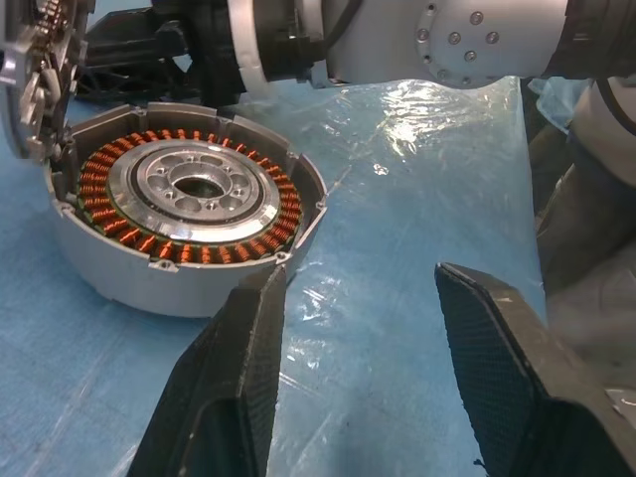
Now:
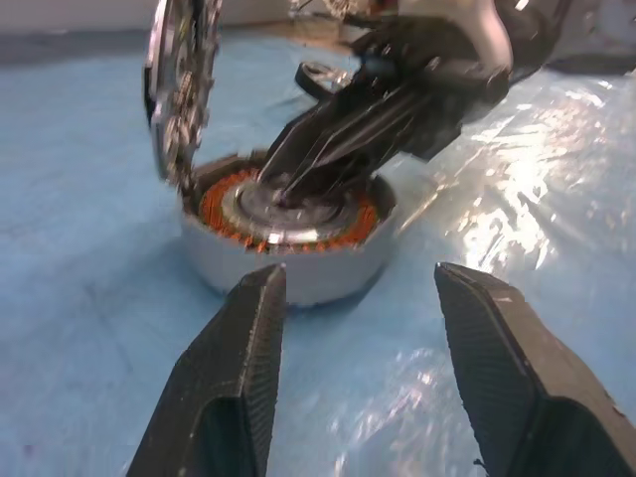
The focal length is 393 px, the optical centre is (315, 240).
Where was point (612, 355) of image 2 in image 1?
hidden
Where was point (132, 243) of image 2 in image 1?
out of view
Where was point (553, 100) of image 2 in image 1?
hidden
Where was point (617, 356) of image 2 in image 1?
hidden
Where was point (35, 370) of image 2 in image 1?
out of view
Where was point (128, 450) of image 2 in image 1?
out of view
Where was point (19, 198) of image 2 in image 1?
out of view
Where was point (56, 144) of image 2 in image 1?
out of view
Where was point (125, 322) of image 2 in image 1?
out of view
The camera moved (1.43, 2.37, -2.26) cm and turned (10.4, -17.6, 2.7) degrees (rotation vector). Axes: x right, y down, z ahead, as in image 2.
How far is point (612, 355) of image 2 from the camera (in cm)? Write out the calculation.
Same point in image 1: hidden, so can't triangulate
Estimated depth ≈ 15.0 cm
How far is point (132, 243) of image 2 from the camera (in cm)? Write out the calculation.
Same point in image 1: out of view, so can't triangulate
Estimated depth ≈ 18.6 cm
